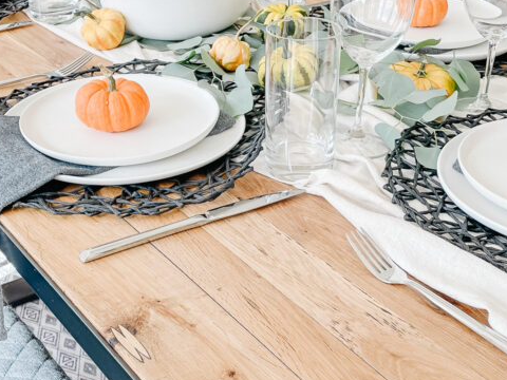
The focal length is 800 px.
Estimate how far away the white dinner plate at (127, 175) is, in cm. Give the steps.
Edge pixels: (7, 114), (244, 133)
True size parallel to the image plane ≈ 27.2 cm
Apparent size = √((244 - 7)² + (133 - 114)²) = 238 px
Depth = focal length × true size / apparent size = 800 × 27.2 / 238 = 91.4 cm
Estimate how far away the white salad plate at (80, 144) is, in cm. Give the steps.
Edge pixels: (19, 131), (219, 112)
True size parallel to the image plane ≈ 24.3 cm
Apparent size = √((219 - 19)² + (131 - 112)²) = 201 px
Depth = focal length × true size / apparent size = 800 × 24.3 / 201 = 96.7 cm
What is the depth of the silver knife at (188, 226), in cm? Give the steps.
Edge pixels: (80, 257), (300, 189)
True size parallel to the image plane ≈ 24.7 cm
Apparent size = √((300 - 80)² + (257 - 189)²) = 230 px
Depth = focal length × true size / apparent size = 800 × 24.7 / 230 = 85.9 cm
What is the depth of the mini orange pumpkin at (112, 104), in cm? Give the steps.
Edge pixels: (74, 104), (149, 104)
True size parallel to the image plane ≈ 8.9 cm
Apparent size = 149 - 74 = 75 px
Depth = focal length × true size / apparent size = 800 × 8.9 / 75 = 94.9 cm
